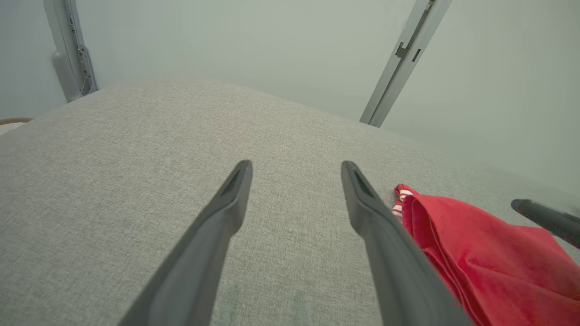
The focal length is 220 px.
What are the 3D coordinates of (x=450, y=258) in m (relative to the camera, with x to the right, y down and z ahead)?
(0.132, 0.086, 0.177)

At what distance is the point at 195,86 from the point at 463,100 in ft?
2.453

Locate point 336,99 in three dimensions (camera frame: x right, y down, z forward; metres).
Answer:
(0.149, -0.181, 0.714)

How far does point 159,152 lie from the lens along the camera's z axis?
0.239 m

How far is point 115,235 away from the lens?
165mm

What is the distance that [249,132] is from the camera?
30.2cm

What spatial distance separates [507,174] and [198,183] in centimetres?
56.4

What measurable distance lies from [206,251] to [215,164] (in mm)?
187

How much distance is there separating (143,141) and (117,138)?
2.8cm

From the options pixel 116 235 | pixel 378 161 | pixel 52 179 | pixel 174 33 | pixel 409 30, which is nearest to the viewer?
pixel 116 235

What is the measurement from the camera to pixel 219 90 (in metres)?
0.401

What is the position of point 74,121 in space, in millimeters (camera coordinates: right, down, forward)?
(-261, -42, 254)

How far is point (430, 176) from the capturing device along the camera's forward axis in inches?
12.72

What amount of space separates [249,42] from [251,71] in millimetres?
84

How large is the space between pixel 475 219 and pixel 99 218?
33.6 centimetres

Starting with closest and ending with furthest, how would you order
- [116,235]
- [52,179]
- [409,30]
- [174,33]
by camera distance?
1. [116,235]
2. [52,179]
3. [409,30]
4. [174,33]

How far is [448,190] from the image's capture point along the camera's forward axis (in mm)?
304

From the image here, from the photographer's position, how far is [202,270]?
0.201 ft

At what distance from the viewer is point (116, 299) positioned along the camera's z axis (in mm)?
137

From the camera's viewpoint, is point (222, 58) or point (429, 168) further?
point (222, 58)

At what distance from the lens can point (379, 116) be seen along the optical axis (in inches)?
28.68

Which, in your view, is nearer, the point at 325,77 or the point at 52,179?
the point at 52,179

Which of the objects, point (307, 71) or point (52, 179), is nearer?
point (52, 179)
